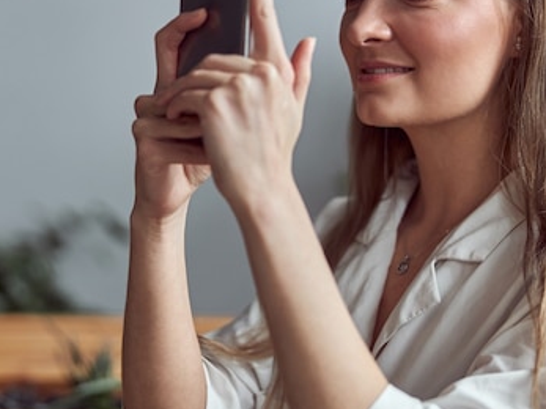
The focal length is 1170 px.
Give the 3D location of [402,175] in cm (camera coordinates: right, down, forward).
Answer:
(17, -4, 155)

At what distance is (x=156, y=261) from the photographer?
1.29 meters

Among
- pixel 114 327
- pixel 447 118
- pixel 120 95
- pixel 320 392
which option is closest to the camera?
pixel 320 392

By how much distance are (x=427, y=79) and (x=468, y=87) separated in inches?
2.0

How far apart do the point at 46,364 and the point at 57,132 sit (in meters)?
1.93

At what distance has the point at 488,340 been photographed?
121cm

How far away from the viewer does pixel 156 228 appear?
1283 mm

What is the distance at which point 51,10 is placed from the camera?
440 cm

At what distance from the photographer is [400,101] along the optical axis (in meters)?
1.23

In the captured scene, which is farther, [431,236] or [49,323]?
[49,323]

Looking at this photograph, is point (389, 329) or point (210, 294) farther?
point (210, 294)

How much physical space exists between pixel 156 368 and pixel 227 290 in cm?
315

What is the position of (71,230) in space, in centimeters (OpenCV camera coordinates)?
(-77, 10, 448)

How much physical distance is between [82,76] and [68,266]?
74 cm

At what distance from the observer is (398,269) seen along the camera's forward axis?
1.45m

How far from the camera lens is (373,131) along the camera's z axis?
1.60m

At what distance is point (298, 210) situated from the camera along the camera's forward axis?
994mm

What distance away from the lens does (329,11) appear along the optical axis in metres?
4.25

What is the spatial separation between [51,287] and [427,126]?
3.23 meters

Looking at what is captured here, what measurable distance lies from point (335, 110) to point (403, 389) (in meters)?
3.00

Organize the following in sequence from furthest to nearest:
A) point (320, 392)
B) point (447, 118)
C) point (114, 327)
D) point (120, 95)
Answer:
point (120, 95) → point (114, 327) → point (447, 118) → point (320, 392)

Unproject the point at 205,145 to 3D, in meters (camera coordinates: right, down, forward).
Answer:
(-0.06, -0.05, 0.99)

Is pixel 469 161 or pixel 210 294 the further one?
pixel 210 294
